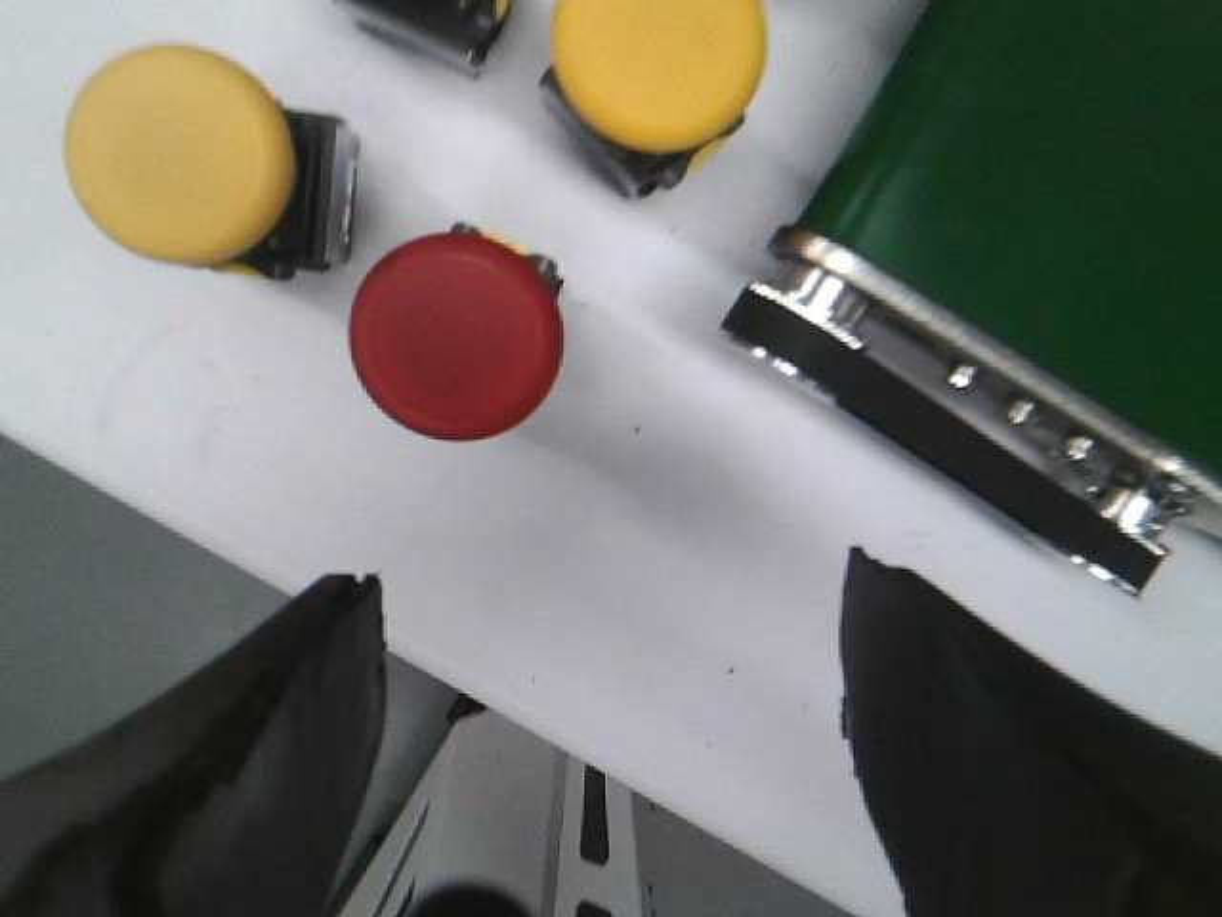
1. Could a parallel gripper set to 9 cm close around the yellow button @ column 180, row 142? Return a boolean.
true
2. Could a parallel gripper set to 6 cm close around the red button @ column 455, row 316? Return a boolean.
true
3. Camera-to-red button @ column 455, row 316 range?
16.7 cm
